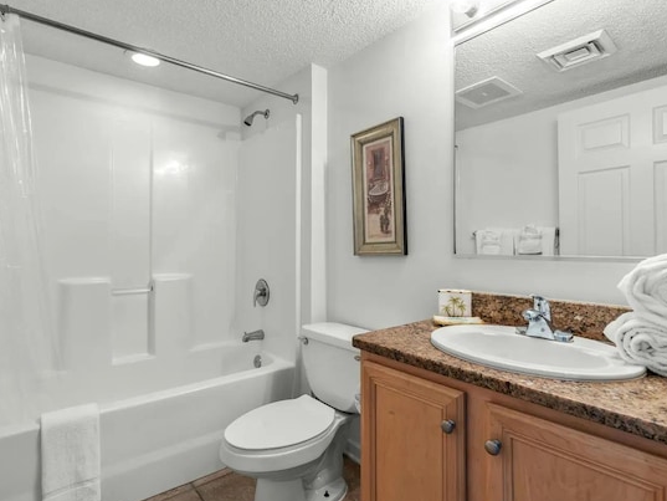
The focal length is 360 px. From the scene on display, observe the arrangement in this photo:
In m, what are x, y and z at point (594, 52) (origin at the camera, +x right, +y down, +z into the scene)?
(0.83, -0.63, 1.16)

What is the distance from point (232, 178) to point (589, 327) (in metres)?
2.41

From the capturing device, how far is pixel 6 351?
54.0 inches

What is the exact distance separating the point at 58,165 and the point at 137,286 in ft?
2.78

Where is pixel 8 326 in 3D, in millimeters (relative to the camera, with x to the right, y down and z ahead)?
(-1275, 296, 1385)

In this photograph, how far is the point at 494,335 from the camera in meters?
1.21

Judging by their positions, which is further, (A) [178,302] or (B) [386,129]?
(A) [178,302]

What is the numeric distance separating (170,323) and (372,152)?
174cm

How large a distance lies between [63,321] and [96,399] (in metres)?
0.50

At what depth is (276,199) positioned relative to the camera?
7.53ft

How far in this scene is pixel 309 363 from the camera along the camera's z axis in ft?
6.11

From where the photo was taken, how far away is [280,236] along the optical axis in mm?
2265

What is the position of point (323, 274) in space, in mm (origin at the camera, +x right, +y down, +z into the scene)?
(-61, 139, 2139)

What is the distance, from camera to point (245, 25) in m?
1.73

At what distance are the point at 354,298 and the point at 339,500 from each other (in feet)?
3.06

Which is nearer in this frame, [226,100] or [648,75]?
[648,75]

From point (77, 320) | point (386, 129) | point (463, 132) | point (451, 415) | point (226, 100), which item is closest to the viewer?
point (451, 415)

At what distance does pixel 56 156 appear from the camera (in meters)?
2.08

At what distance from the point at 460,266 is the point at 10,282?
5.91 feet

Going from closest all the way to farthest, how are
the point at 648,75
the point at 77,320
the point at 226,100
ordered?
the point at 648,75
the point at 77,320
the point at 226,100

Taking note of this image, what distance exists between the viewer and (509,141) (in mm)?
1367

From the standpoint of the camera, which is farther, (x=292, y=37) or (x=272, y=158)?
(x=272, y=158)

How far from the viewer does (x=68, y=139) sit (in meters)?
2.11
